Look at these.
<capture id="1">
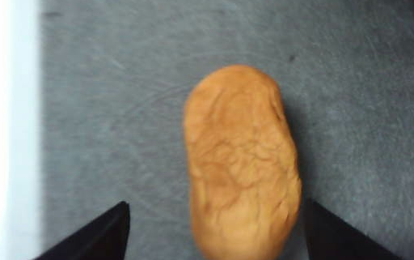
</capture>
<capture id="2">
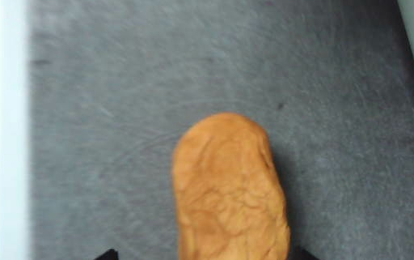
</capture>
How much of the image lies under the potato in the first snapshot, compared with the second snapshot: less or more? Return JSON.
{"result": "more"}
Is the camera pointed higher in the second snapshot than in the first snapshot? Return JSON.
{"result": "yes"}
